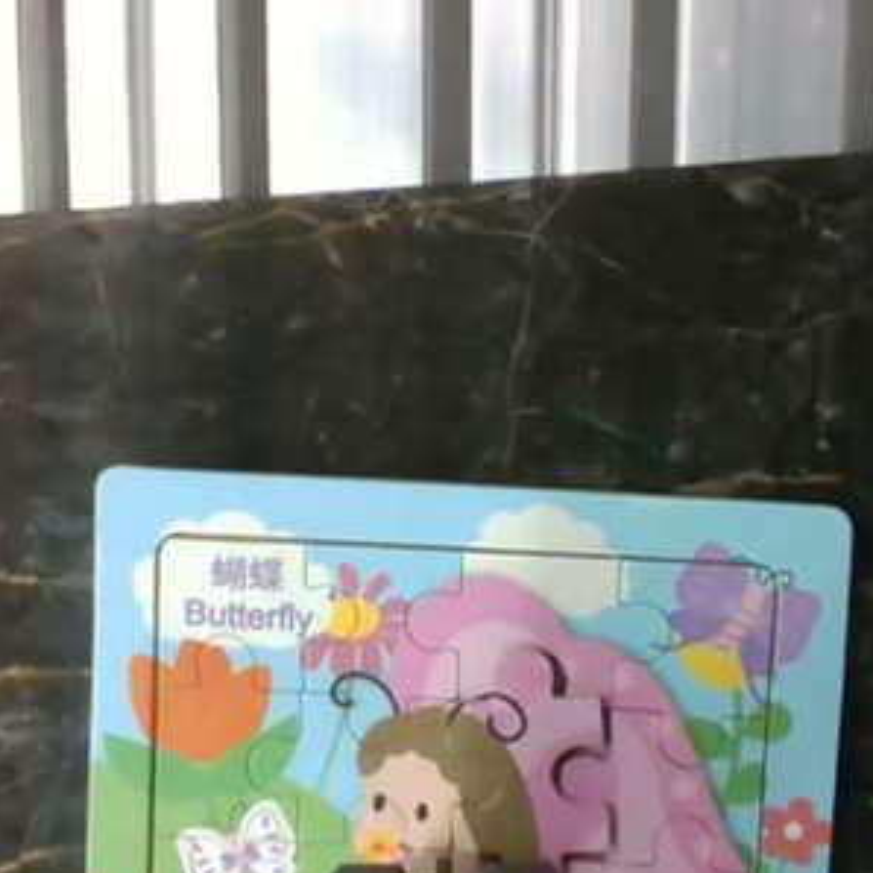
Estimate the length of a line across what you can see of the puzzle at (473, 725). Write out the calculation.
Physical size: about 14.7 cm
Edge pixels: (95, 715), (836, 735)
Size in pixels = sqrt((836 - 95)^2 + (735 - 715)^2) = 741 px
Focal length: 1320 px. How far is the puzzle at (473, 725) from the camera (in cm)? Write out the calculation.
Distance = focal length * physical size / size in pixels = 1320 * 14.7 / 741 = 26.2 cm
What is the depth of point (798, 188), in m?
0.25
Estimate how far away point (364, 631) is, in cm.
26.0
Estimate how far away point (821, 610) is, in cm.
25.5
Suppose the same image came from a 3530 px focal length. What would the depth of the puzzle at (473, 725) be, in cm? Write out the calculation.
Distance = focal length * physical size / size in pixels = 3530 * 14.7 / 741 = 70.0 cm
